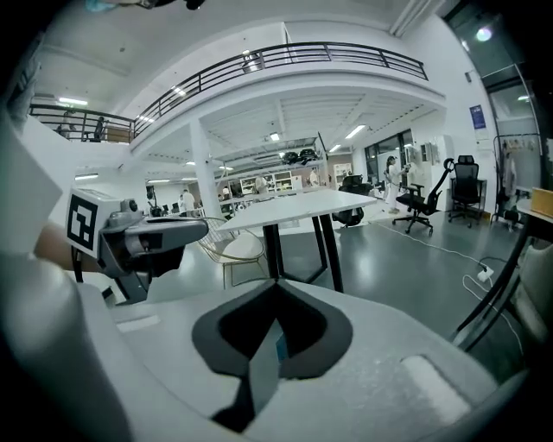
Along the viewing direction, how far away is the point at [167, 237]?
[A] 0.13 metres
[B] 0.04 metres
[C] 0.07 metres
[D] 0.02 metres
[A]
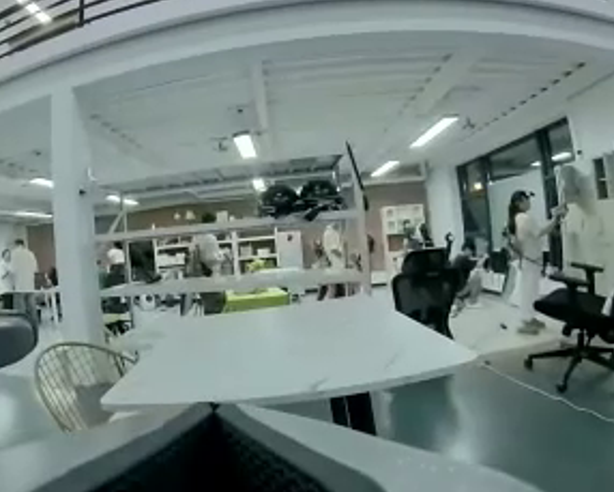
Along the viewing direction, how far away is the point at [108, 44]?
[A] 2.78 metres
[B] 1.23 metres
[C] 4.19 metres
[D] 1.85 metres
[D]
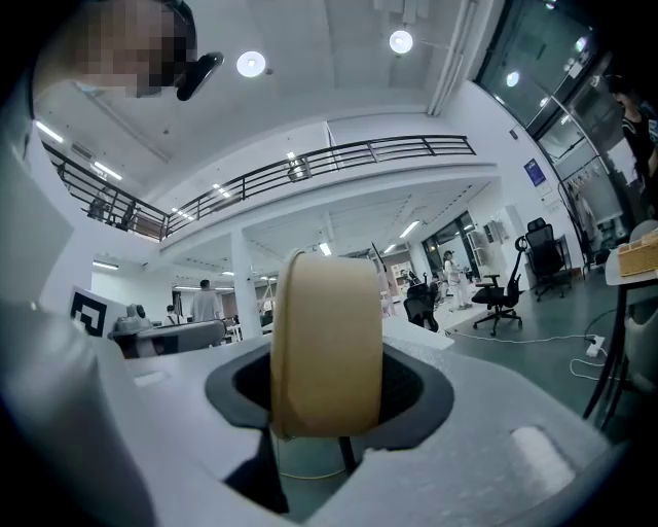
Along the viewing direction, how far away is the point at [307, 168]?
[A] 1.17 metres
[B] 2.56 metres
[B]
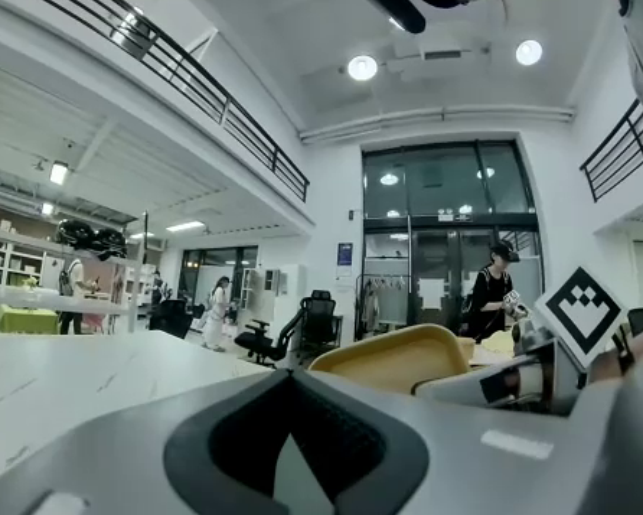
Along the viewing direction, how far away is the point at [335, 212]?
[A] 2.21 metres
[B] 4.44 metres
[B]
